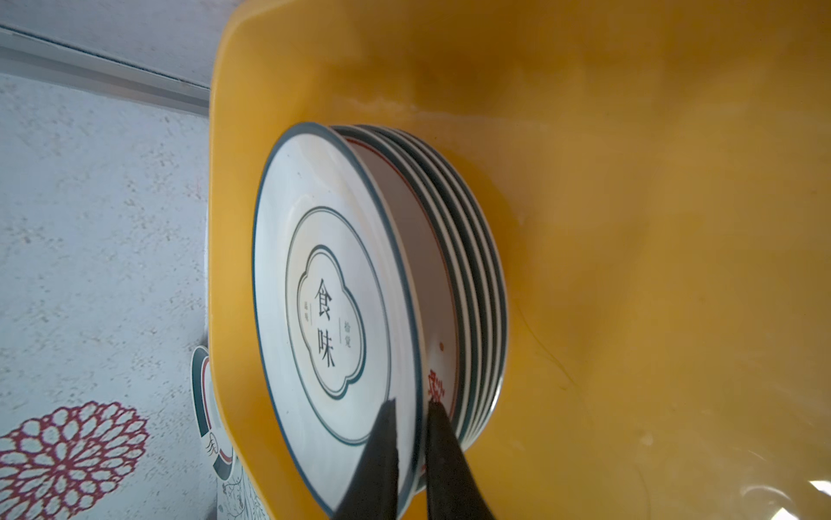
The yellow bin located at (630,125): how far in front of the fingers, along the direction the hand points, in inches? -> 1.7 inches
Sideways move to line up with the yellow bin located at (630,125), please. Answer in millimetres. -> 74 millimetres to the right
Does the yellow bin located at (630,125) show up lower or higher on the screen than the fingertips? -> higher
